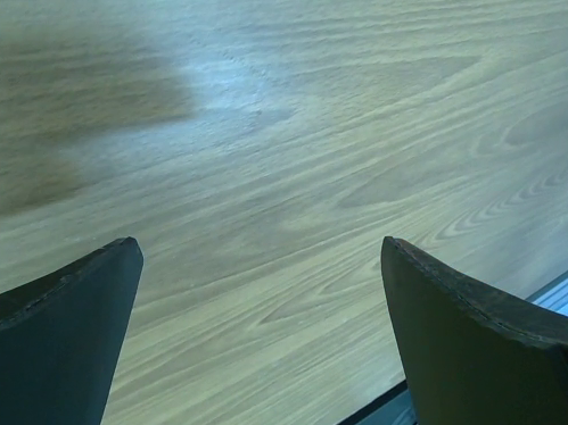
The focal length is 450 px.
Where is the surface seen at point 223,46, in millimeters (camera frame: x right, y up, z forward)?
(-23, 63, 167)

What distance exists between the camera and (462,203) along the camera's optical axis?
0.338 meters

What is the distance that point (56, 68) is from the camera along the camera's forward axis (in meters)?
0.138

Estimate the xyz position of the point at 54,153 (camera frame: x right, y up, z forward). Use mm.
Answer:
(-80, 20, 151)

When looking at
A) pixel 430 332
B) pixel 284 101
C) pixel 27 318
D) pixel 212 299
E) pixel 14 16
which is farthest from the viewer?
pixel 212 299

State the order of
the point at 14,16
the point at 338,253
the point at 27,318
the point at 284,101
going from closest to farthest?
the point at 27,318 → the point at 14,16 → the point at 284,101 → the point at 338,253

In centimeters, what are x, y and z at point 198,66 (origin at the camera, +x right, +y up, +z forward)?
(-3.2, 5.5, 16.5)

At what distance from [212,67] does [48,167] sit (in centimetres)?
6.9

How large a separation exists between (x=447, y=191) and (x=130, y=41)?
24.1cm

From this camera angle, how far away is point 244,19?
0.166 metres

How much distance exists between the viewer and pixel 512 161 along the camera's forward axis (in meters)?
0.350

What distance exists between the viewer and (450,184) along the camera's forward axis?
1.024 ft

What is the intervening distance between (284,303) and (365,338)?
0.379 feet

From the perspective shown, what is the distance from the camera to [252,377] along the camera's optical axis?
291 millimetres

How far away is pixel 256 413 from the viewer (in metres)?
0.318

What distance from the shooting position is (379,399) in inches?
17.79

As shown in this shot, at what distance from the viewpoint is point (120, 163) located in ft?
0.547

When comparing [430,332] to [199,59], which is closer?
[430,332]

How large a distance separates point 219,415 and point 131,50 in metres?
0.236

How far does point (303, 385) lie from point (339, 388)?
5.3cm

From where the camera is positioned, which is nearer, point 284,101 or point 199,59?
point 199,59

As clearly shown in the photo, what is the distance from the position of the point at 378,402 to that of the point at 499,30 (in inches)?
14.14

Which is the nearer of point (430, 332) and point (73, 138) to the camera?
point (430, 332)
